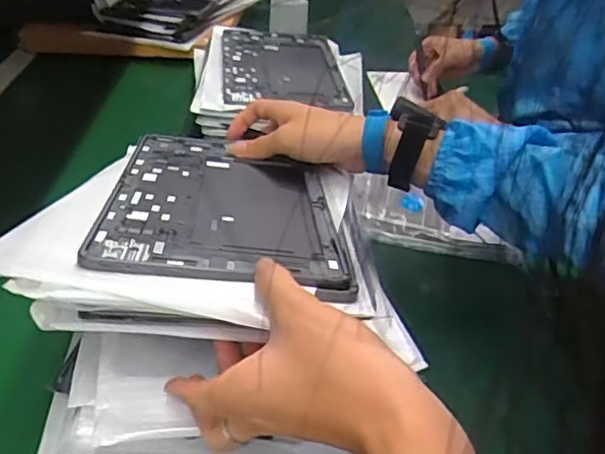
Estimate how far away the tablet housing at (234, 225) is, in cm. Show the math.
Endpoints: (78, 249), (357, 286)
Physical size: about 22.3 cm
Apparent size = sqrt((357 - 78)^2 + (286 - 249)^2) = 281 px
Focal length: about 590 px
Distance = focal length * physical size / apparent size = 590 * 22.3 / 281 = 46.8 cm
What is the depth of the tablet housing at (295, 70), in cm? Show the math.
Endpoints: (222, 67), (341, 73)
Physical size: about 15.6 cm
Apparent size = sqrt((341 - 222)^2 + (73 - 67)^2) = 119 px
Distance = focal length * physical size / apparent size = 590 * 15.6 / 119 = 77.3 cm
